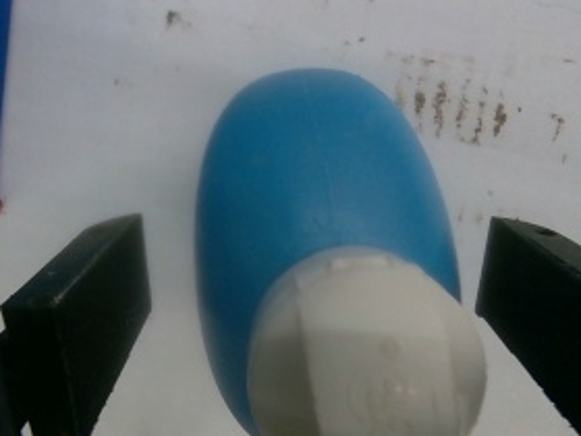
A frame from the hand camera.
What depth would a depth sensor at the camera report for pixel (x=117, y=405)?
Pixel (x=117, y=405) lies at roughly 25.2 centimetres from the camera.

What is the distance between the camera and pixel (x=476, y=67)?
The depth of pixel (x=476, y=67) is 24.3 centimetres.

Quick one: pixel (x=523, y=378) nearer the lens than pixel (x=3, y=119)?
no

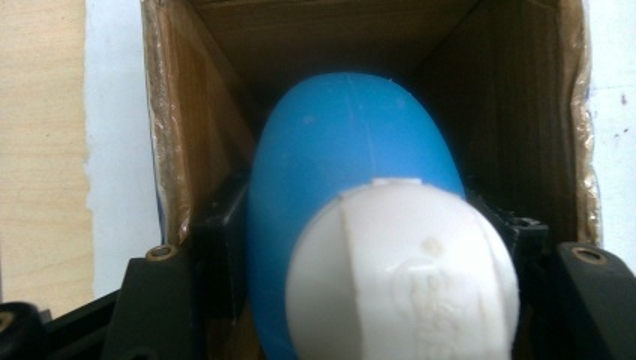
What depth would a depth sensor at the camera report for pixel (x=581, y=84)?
Pixel (x=581, y=84) lies at roughly 7.5 centimetres from the camera.

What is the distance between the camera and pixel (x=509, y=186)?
The depth of pixel (x=509, y=186) is 8.7 centimetres.

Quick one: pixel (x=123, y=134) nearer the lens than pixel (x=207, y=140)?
no

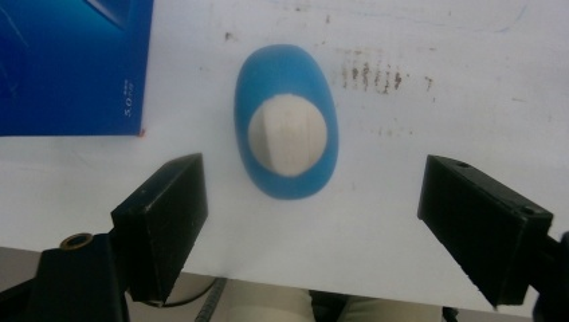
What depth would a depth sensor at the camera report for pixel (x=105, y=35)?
Pixel (x=105, y=35) lies at roughly 22.6 centimetres from the camera.

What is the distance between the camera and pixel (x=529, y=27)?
The depth of pixel (x=529, y=27) is 29.6 centimetres.

